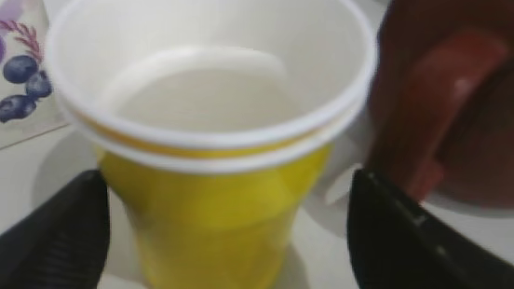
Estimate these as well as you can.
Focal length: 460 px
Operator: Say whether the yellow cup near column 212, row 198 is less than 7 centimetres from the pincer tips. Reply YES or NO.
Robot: YES.
